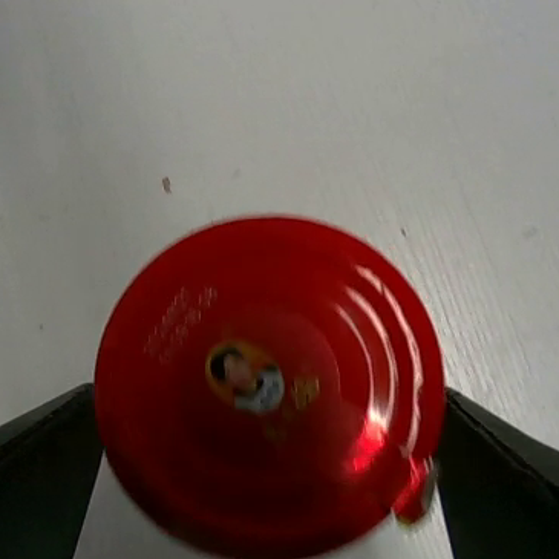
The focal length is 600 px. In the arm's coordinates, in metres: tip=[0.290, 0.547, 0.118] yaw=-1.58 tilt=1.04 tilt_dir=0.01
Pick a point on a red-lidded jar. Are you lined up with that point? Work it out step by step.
Red-lidded jar: at (268, 386)
Spot straight below the gripper: (266, 398)
Gap right in the picture ≈ 0.003 m
Gap up in the picture ≈ 0.001 m
Picture right, in the arm's axes = (cos(yaw), sin(yaw)) = (cos(-1.58), sin(-1.58)) = (-0.009, -1.000)
Picture up, in the arm's axes = (-sin(yaw), cos(yaw)) = (1.000, -0.009)
Move = gap right × picture right + gap up × picture up = 0.003 × (-0.009, -1.000) + 0.001 × (1.000, -0.009) = (0.001, -0.003) m
Goal = tip + move = (0.290, 0.547) + (0.001, -0.003) = (0.291, 0.544) m
Distance to move = √(0.001² + (-0.003)²) = 0.003 m
Lined up (within 0.02 m)? 0.003 < 0.02, so yes
